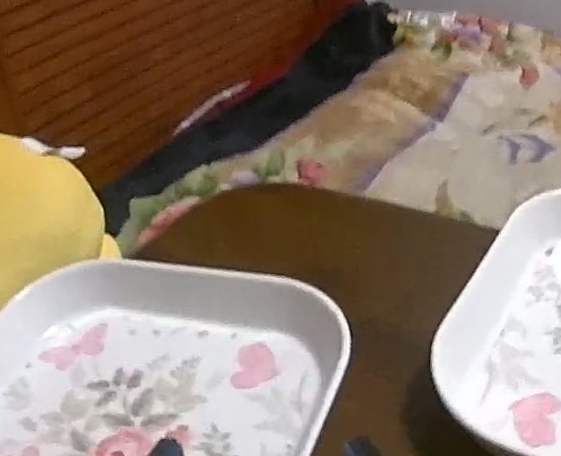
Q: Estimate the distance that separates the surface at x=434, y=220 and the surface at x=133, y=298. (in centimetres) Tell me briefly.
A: Approximately 14.3 centimeters.
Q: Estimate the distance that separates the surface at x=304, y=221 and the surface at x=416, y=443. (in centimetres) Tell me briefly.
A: Approximately 14.1 centimeters.
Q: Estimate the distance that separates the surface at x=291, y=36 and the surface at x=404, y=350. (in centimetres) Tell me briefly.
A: Approximately 99.3 centimeters.
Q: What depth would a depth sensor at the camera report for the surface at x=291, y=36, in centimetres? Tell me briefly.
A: I'd estimate 114.2 centimeters.
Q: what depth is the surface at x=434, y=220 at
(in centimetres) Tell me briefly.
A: 29.6 centimeters from the camera.
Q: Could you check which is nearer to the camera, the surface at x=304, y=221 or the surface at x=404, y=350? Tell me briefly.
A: The surface at x=404, y=350, it seems.
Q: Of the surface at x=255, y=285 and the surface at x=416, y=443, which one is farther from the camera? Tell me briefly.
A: The surface at x=255, y=285 is the more distant one.
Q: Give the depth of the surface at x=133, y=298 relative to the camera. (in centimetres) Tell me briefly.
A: Roughly 23.9 centimeters from the viewpoint.
